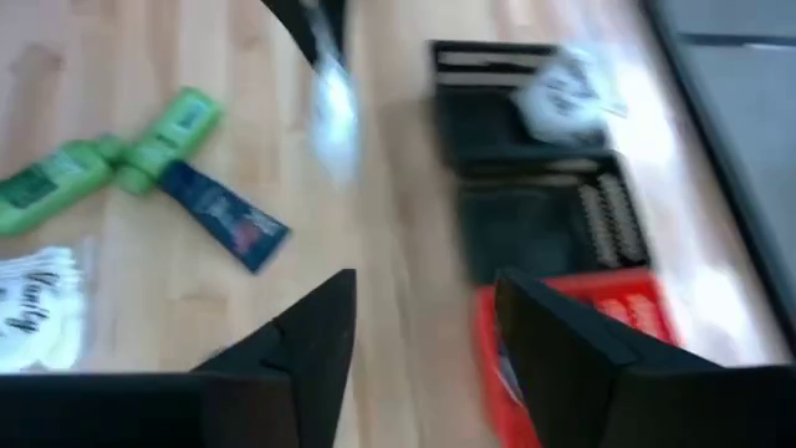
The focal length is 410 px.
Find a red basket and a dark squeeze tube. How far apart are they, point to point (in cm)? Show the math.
Red basket: pixel (620, 291), depth ≈ 32.6 cm
Dark squeeze tube: pixel (244, 229), depth ≈ 32.0 cm
Gap in the image plane ≈ 30.5 cm
Depth gap = 32.6 - 32.0 = 0.6 cm
Distance = √(gap in the image plane² + depth gap²) = √(30.5² + 0.6²) = 30.5 cm
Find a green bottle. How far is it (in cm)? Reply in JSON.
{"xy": [72, 172], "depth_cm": 29.8}
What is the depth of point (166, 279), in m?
0.31
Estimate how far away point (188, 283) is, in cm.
30.9
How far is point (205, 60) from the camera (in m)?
0.38
